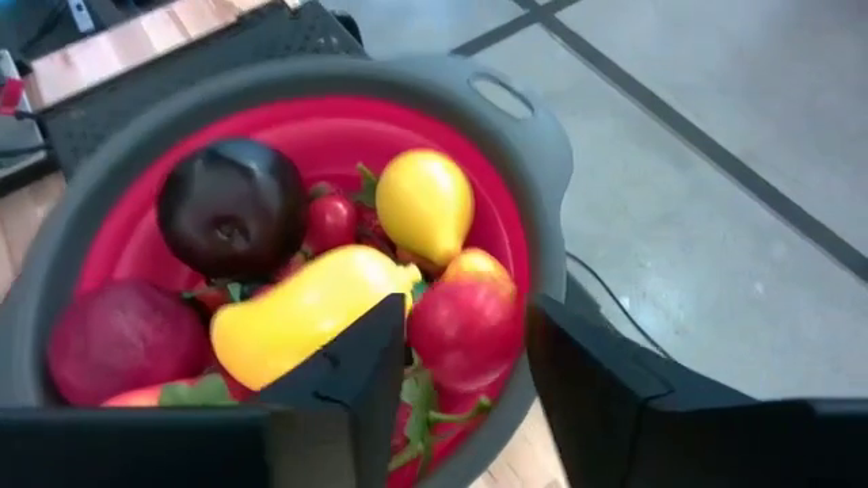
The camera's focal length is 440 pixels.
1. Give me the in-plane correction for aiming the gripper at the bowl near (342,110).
5.5 cm to the left and 4.0 cm up should do it.
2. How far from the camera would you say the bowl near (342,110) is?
Its depth is about 21.9 cm.
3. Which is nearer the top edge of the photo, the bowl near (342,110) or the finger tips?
The bowl near (342,110) is closer to the top edge than the finger tips.
